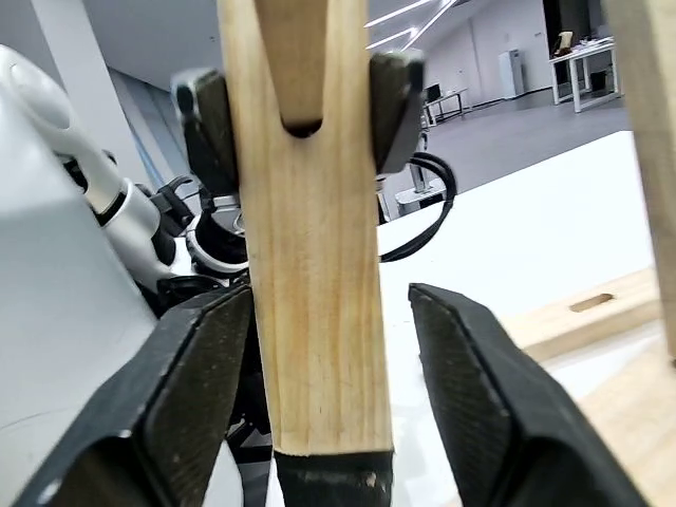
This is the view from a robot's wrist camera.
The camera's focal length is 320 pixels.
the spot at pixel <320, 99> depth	0.08 metres.
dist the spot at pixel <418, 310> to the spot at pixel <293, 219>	0.04 metres.
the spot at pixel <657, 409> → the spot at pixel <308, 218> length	0.19 metres.
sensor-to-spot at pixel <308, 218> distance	0.09 metres.
